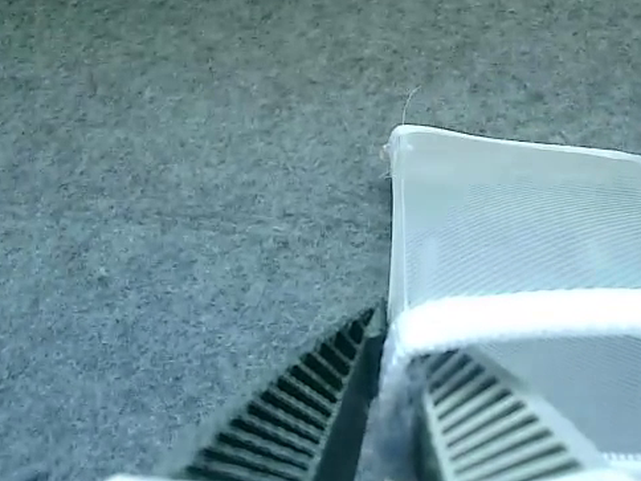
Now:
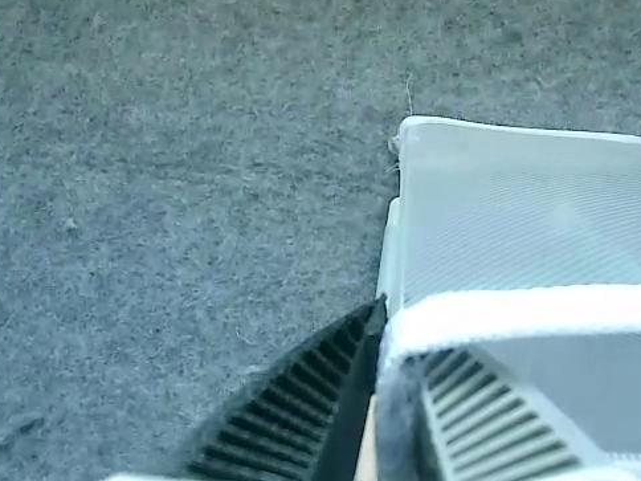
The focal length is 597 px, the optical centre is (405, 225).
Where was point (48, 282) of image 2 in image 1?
[72, 330]
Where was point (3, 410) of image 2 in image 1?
[8, 463]
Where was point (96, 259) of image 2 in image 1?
[123, 306]
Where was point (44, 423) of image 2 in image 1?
[48, 478]
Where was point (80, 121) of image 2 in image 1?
[122, 178]
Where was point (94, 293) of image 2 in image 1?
[117, 340]
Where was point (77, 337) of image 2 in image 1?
[94, 385]
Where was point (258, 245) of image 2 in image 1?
[286, 291]
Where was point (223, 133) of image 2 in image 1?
[257, 187]
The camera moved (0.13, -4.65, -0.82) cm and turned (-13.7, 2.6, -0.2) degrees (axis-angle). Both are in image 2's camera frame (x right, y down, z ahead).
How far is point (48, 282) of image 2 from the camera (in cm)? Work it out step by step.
In image 1: (72, 330)
Lens distortion: small
Corrected for the turn = (72, 330) rotated by (13.7, -2.6, 0.2) degrees = (40, 186)
Disparity in y = 186 − 282 = -96 px
Pixels from centre = 186 − 225 = -39 px
Depth = (focal length × move down − pixels from centre × move ahead) ÷ disparity = (597 × (-4.65) − (-39) × (-0.82)) ÷ (-96) = (-2776.05 − 31.98) ÷ (-96) = -2808.03 ÷ (-96) = 29.3 cm
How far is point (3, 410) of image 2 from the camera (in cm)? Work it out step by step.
In image 1: (8, 463)
Lens distortion: small
Corrected for the turn = (8, 463) rotated by (13.7, -2.6, 0.2) degrees = (-6, 313)
Disparity in y = 313 − 410 = -97 px
Pixels from centre = 313 − 225 = 88 px
Depth = (focal length × move down − pixels from centre × move ahead) ÷ disparity = (597 × (-4.65) − 88 × (-0.82)) ÷ (-97) = (-2776.05 − (-72.16)) ÷ (-97) = -2703.89 ÷ (-97) = 27.9 cm
